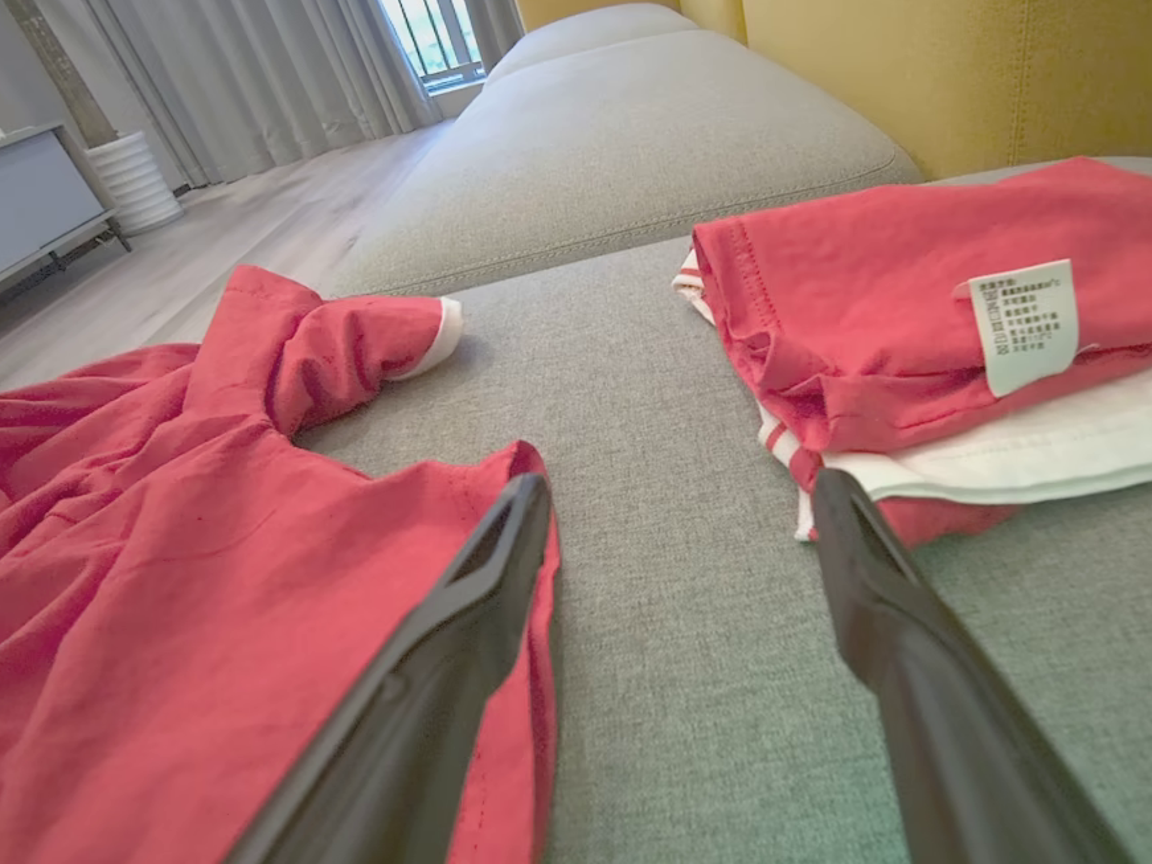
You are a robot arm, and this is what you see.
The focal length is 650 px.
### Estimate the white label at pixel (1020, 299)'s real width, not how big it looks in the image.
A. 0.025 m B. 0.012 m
A

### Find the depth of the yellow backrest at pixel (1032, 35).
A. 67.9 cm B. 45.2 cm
B

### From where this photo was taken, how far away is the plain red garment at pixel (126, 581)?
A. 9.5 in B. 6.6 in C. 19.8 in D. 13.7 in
B

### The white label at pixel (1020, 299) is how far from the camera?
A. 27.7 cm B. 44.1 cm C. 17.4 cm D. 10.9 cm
C

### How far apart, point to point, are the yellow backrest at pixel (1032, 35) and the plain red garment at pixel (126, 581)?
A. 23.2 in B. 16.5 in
A

